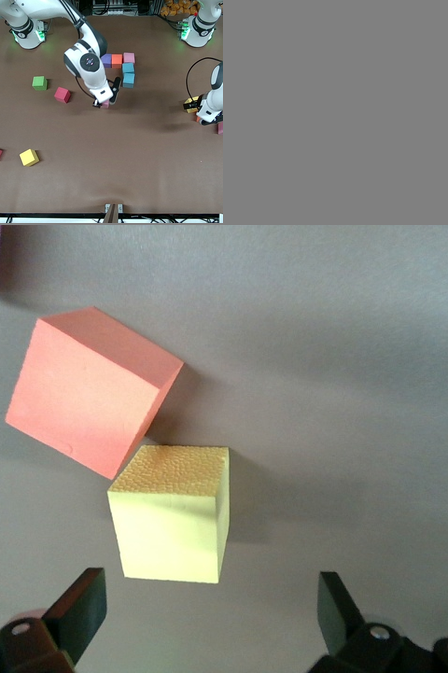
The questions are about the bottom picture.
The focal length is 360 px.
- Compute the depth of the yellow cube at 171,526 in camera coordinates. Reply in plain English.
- Measured from the camera, the yellow cube at 171,526 is 205 mm away.
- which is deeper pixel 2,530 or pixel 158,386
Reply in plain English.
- When pixel 2,530 and pixel 158,386 are compared by camera distance, the farther is pixel 2,530.
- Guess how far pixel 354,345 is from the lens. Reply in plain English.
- Pixel 354,345 is at a depth of 208 mm.
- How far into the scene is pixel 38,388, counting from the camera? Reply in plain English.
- Pixel 38,388 lies at roughly 175 mm from the camera.
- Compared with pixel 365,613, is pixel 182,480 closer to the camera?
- yes
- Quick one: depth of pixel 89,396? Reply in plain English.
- The depth of pixel 89,396 is 174 mm.
